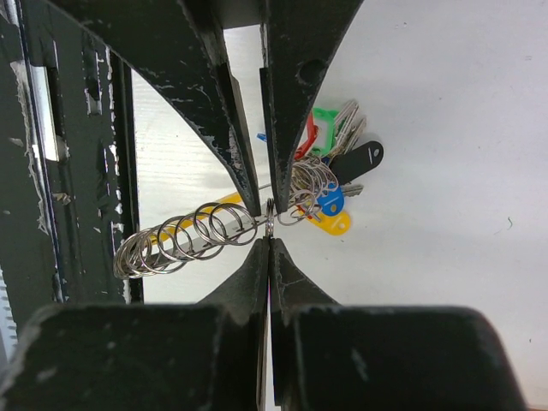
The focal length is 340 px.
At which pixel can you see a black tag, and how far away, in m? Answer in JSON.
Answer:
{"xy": [357, 158], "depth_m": 0.249}

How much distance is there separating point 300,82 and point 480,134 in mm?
220

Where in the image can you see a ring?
(270,213)

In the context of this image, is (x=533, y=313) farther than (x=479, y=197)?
Yes

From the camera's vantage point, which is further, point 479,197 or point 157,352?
point 479,197

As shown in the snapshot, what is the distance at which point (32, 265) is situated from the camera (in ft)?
0.956

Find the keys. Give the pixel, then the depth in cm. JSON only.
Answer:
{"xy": [347, 118], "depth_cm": 24.7}

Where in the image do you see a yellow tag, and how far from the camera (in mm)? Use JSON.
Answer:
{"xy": [331, 223], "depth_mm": 274}

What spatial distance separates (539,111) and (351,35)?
15.0 cm

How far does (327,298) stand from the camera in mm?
82

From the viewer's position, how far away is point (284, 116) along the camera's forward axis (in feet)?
0.328

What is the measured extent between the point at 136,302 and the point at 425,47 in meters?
0.316

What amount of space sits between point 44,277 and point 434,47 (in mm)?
368

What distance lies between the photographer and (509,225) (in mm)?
272

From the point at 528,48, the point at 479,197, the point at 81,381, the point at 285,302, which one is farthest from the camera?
the point at 479,197

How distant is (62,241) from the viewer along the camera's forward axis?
0.286 meters

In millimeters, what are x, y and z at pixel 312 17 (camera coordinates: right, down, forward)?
(8, -39, 68)

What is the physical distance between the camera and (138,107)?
0.250 m

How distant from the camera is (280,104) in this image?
9.5 cm

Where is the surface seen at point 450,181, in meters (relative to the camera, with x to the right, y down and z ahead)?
(0.139, -0.019, 0.261)

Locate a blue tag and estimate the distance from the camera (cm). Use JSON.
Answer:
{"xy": [330, 202], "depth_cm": 25.1}

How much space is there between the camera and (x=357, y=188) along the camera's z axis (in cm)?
26.3
